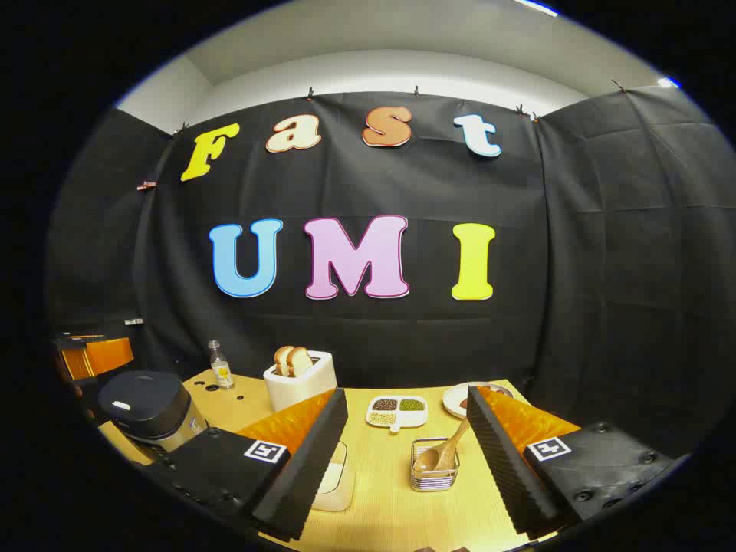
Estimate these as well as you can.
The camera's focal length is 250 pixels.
How far apart are the spot at pixel (303, 158) and the spot at pixel (304, 357) in real space, point to point? Answer in millimetres. Tell me briefly. They're about 794mm apart.
I'd like to know the distance between the spot at pixel (369, 366) and the spot at pixel (413, 192). Answer in millimetres. Tell me briefly. roughly 745mm
i need the depth for the spot at pixel (346, 355)
Answer in millimetres. Tell me briefly. About 834mm from the camera.
Please identify which of the spot at pixel (366, 146) and the spot at pixel (304, 357) is nearest the camera. Tell me briefly. I'd say the spot at pixel (304, 357).
Depth estimate for the spot at pixel (413, 192), please. Answer in millimetres. Tell me briefly. It's roughly 862mm from the lens.
